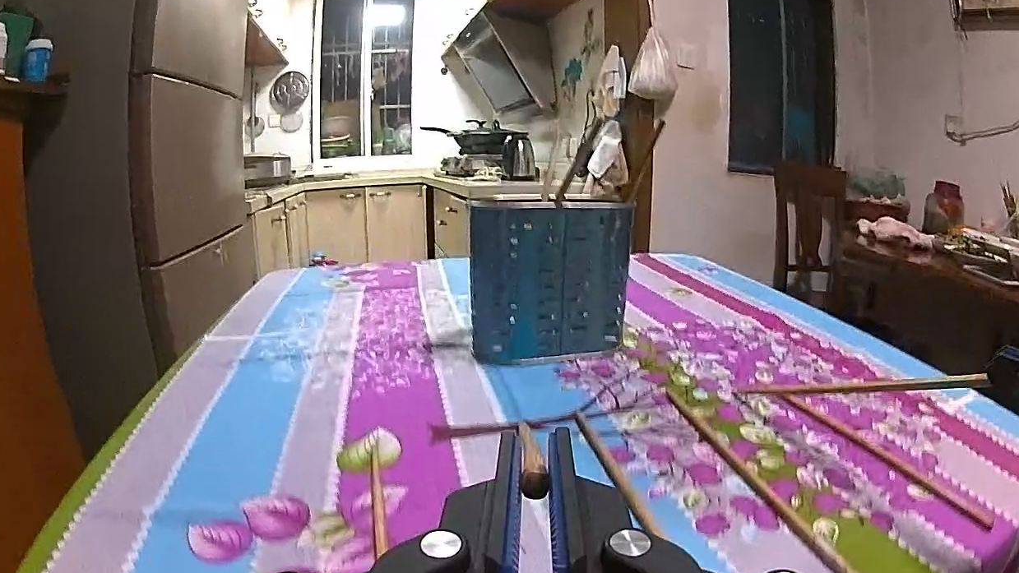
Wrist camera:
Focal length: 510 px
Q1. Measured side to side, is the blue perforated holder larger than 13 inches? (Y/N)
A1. N

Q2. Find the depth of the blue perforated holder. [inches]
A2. ~17.0 inches

